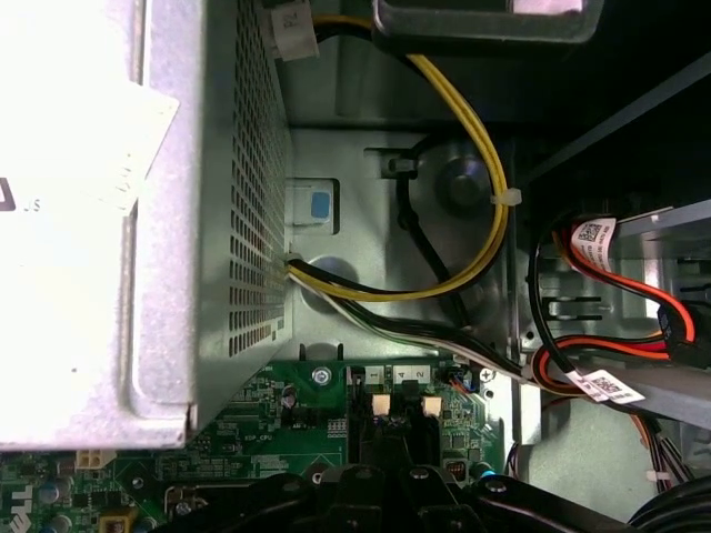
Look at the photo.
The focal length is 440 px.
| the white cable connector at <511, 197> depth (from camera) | 134 mm |
